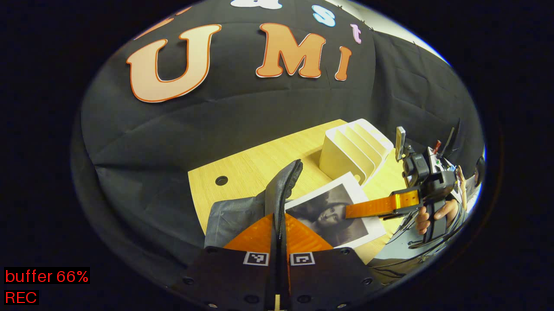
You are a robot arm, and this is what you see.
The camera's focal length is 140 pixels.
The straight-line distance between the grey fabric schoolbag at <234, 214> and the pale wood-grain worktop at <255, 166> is 28.3 centimetres.
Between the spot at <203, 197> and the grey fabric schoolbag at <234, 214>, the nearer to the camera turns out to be the grey fabric schoolbag at <234, 214>.
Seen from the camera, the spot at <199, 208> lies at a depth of 44.5 centimetres.
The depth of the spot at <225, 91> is 43.7 centimetres.
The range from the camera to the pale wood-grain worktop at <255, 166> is 63.2 centimetres.
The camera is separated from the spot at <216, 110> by 48.0 centimetres.
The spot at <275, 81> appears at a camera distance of 51.7 centimetres.
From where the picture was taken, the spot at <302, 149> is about 74.6 centimetres away.
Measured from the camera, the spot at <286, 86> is 55.9 centimetres away.
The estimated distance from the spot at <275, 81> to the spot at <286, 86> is 6.4 centimetres.
